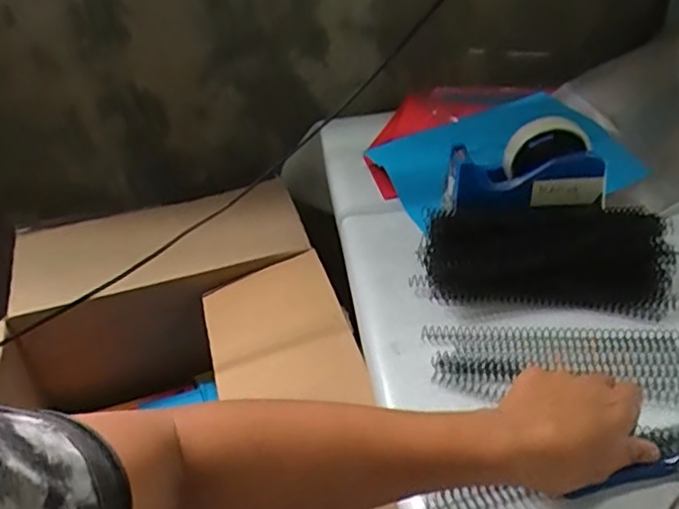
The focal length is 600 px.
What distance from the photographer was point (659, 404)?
0.461m

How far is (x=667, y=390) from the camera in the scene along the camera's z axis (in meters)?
0.469

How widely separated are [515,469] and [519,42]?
2.510 feet

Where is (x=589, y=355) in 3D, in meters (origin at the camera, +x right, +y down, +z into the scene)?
(0.208, 0.084, 0.501)

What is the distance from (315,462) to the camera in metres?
0.336

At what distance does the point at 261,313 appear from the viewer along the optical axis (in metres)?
0.793

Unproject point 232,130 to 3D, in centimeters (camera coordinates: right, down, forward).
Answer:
(-18.6, -21.6, 104.9)

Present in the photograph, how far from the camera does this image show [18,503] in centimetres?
21.2

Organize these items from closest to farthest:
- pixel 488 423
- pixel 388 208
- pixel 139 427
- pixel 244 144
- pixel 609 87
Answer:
pixel 139 427 < pixel 488 423 < pixel 388 208 < pixel 609 87 < pixel 244 144

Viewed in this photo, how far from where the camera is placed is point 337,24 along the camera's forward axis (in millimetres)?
939

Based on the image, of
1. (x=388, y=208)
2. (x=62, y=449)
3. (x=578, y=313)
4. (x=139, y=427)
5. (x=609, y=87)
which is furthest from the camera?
(x=609, y=87)

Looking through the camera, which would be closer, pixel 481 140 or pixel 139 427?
pixel 139 427

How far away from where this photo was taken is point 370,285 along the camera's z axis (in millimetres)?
604

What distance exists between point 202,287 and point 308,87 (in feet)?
1.187

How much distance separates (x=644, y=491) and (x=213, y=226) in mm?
592

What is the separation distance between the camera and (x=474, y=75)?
973mm

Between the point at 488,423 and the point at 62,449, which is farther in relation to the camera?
the point at 488,423

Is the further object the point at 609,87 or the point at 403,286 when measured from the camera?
the point at 609,87

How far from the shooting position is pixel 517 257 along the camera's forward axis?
1.860 ft

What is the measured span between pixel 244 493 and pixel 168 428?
0.056m

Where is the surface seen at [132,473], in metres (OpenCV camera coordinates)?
(-0.106, 0.112, 0.308)

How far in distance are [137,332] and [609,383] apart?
59.1 cm

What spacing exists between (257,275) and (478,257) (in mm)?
377
